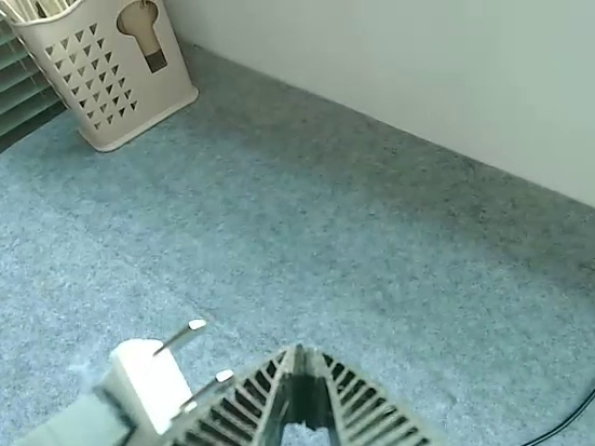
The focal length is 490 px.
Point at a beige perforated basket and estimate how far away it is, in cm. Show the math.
Position in the image: (107, 65)
Endpoints: (56, 90), (169, 21)
Span in the image = √((169 - 56)² + (90 - 21)²) = 132 px
Actual span ≈ 14.0 cm
Distance = focal length × actual span / span in the image = 490 × 14.0 / 132 = 52.0 cm
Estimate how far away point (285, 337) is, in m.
0.416
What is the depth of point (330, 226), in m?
0.480
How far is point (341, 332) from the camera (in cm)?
41.5
